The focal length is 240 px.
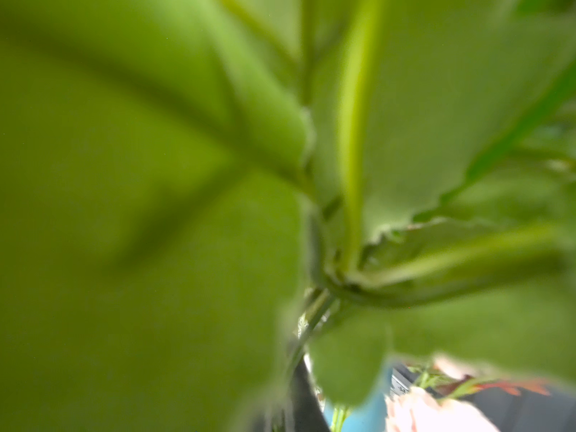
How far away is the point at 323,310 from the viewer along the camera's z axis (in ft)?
0.30

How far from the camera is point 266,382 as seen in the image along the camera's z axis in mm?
69

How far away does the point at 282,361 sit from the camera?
7.6cm

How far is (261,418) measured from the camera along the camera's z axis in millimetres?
59

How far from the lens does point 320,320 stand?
0.09m

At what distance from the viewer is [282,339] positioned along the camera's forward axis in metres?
0.08

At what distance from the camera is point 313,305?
0.09m
